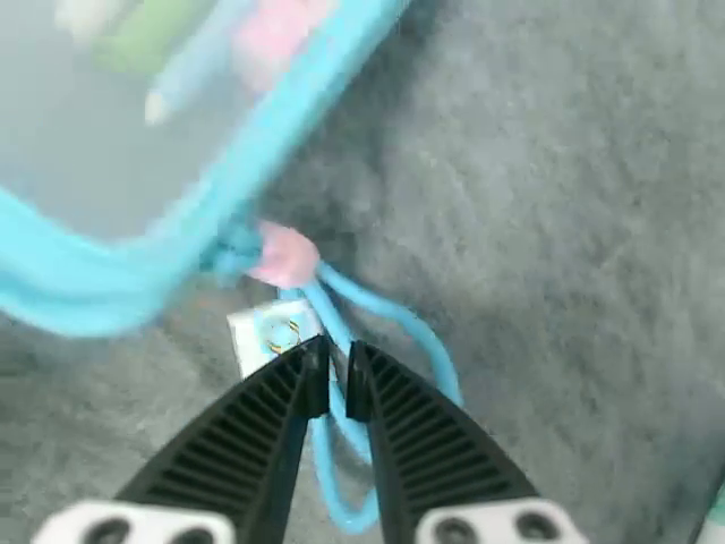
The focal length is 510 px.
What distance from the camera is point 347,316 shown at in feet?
0.585

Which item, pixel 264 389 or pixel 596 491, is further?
pixel 596 491

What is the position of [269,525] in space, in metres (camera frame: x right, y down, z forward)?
(-0.018, 0.043, 0.087)

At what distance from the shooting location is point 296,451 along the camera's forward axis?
0.356 feet

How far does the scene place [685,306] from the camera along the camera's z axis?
0.609 feet

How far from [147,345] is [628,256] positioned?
172 mm

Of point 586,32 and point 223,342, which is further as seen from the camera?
point 586,32

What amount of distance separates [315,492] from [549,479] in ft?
0.262

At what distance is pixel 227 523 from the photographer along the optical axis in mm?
76

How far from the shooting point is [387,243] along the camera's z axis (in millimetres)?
182

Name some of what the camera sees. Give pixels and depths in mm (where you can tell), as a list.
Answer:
- small white tag (271, 331): 176 mm
- blue zipper cord (339, 330)

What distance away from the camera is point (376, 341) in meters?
0.178

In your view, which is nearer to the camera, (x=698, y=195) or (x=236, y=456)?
(x=236, y=456)

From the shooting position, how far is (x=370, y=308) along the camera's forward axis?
175 mm

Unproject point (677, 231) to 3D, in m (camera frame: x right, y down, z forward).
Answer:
(0.112, -0.015, 0.189)

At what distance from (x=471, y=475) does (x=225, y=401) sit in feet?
0.163

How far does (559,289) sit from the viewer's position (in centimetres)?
18.4

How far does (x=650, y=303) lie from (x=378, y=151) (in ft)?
0.369
